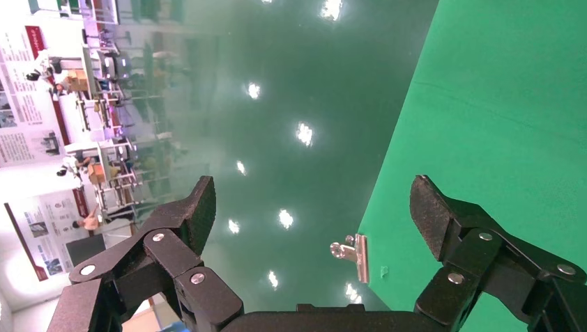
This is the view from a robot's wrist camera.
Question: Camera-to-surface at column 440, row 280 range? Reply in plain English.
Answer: In this image, the depth of the surface at column 440, row 280 is roughly 0.083 m.

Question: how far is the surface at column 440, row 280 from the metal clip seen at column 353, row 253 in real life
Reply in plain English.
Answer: The vector from the metal clip seen at column 353, row 253 to the surface at column 440, row 280 has a length of 0.389 m.

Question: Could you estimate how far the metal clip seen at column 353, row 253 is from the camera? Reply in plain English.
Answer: The metal clip seen at column 353, row 253 has a depth from the camera of 0.455 m.

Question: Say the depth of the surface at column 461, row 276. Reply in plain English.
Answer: Looking through the camera, the surface at column 461, row 276 is about 0.085 m away.

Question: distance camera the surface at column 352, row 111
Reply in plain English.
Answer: The surface at column 352, row 111 appears at a camera distance of 0.399 m.

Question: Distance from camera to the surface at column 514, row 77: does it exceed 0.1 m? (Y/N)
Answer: Y

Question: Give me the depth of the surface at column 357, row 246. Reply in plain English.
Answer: From where the picture was taken, the surface at column 357, row 246 is about 0.443 m away.

